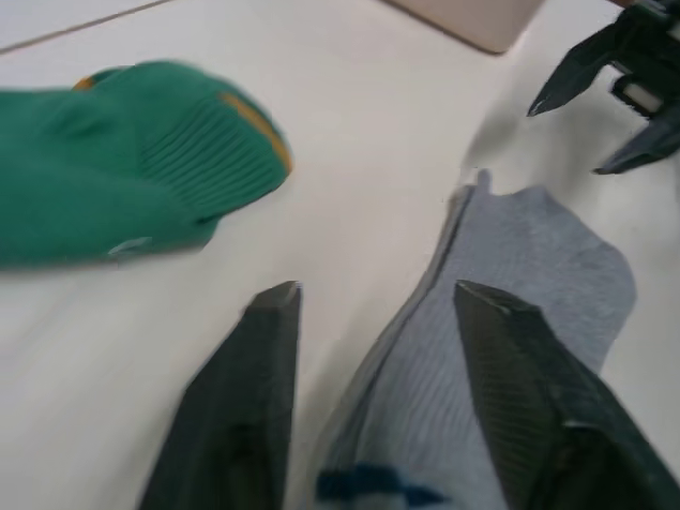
Input: For this image, determine the depth of the point at (284, 466).
Output: 2.9 inches
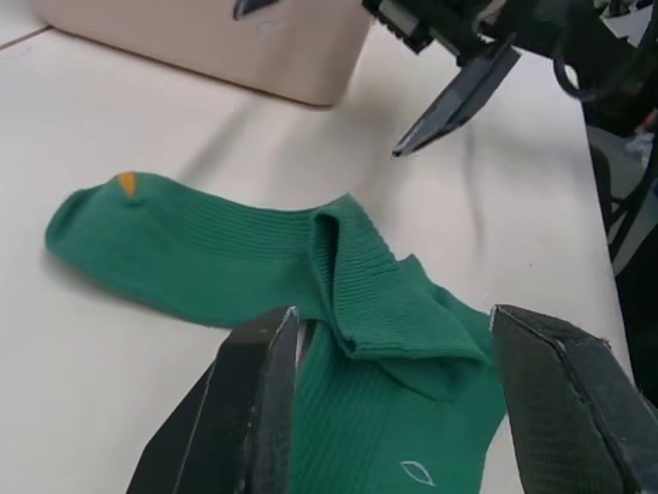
Input: For this image, determine the depth of the point at (561, 489).
Output: 2.7 inches
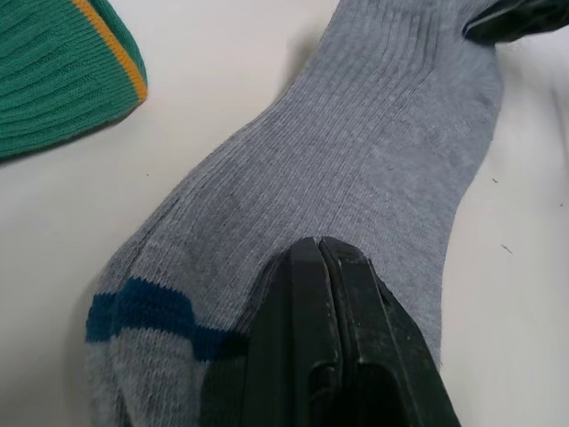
Input: For this image, determine the depth of the point at (142, 148).
Output: 4.4 inches
